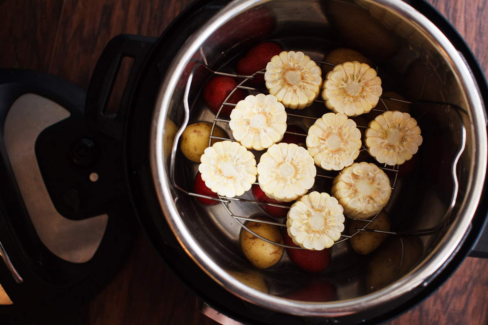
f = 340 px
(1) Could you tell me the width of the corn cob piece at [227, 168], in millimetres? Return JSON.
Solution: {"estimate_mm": 47}
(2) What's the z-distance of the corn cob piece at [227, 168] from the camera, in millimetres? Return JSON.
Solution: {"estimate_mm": 289}
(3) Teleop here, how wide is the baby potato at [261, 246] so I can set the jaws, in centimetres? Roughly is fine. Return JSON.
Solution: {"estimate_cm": 4}
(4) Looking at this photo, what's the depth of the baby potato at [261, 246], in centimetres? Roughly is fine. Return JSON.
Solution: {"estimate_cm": 30}
